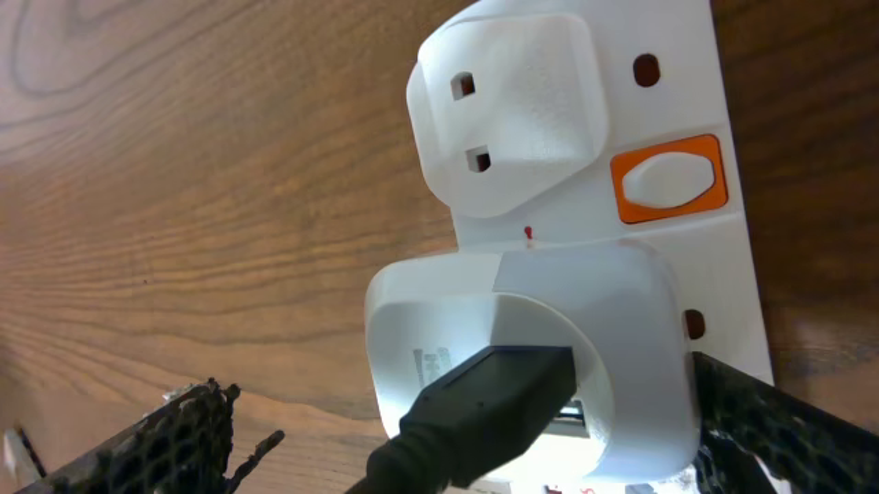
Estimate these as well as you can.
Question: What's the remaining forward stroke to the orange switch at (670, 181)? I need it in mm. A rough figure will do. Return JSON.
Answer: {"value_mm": 19}

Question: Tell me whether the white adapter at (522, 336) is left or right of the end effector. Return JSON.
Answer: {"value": "right"}

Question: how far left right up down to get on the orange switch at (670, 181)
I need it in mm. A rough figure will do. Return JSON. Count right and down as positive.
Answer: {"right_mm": 50, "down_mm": -44}

